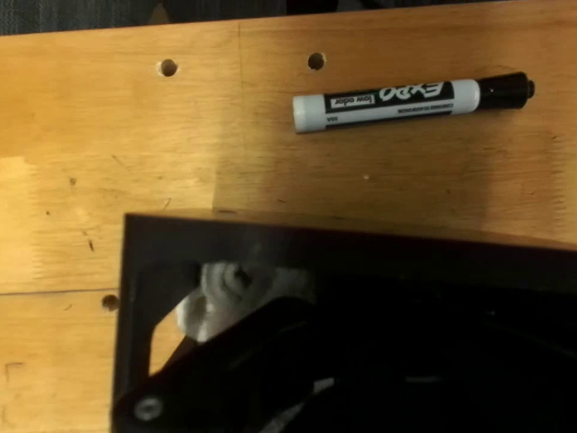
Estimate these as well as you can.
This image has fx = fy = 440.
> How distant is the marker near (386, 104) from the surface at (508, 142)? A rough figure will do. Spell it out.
Seven centimetres.
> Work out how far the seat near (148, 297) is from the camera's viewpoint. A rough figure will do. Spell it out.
No seat in this image.
